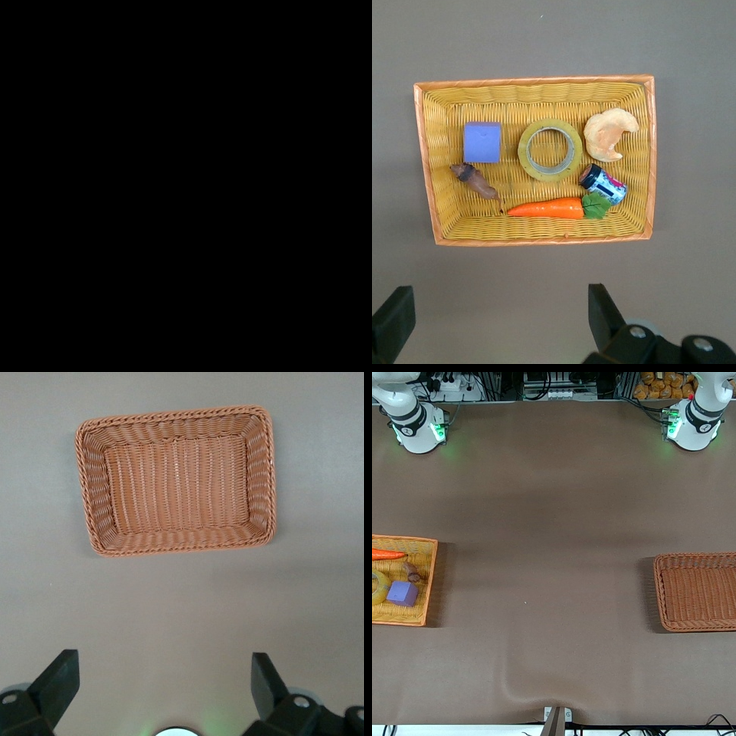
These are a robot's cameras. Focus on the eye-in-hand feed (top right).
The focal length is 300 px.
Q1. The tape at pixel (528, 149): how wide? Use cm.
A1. About 11.0 cm, judging by the image.

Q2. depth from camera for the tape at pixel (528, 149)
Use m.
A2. 0.522 m from the camera.

